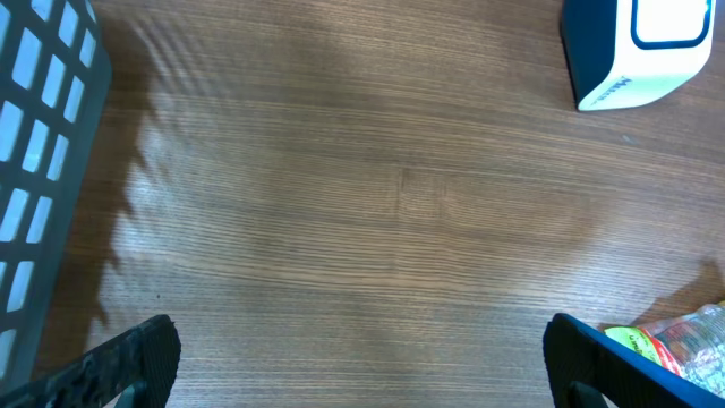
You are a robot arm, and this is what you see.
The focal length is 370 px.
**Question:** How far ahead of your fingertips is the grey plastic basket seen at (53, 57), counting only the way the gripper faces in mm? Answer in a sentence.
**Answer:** The remaining forward travel before the fingers are even with the grey plastic basket seen at (53, 57) is 136mm.

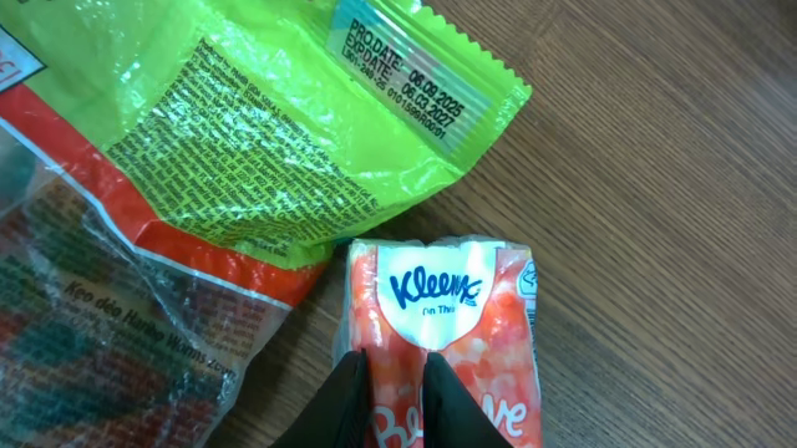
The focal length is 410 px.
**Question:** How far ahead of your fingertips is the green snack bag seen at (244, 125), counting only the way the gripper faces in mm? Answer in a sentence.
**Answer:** The remaining forward travel before the fingers are even with the green snack bag seen at (244, 125) is 26mm.

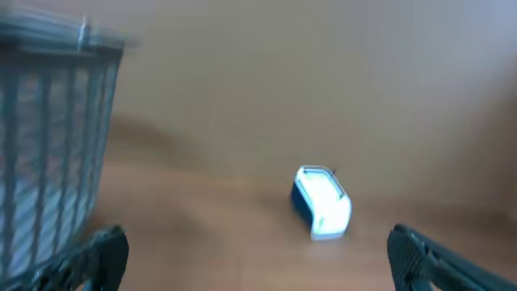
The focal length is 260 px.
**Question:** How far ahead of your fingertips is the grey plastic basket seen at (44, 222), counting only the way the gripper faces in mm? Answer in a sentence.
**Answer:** The remaining forward travel before the fingers are even with the grey plastic basket seen at (44, 222) is 119mm.

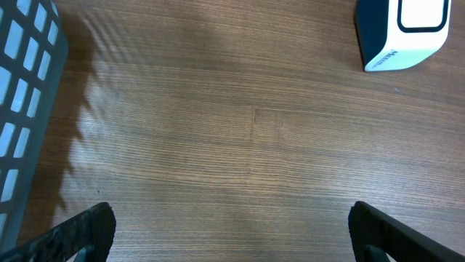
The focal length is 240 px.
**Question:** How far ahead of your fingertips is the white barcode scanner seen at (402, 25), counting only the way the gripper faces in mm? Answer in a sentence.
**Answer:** The remaining forward travel before the fingers are even with the white barcode scanner seen at (402, 25) is 235mm.

